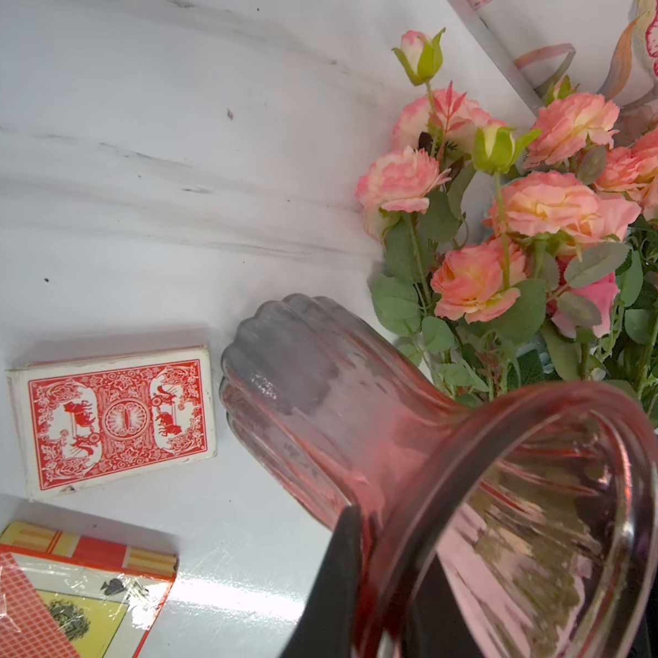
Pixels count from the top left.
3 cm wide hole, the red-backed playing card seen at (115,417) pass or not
no

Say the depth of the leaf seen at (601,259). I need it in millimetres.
roughly 231 mm

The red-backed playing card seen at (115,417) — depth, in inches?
roughly 8.2 in

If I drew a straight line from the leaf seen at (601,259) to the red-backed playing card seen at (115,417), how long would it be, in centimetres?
roughly 30.2 cm

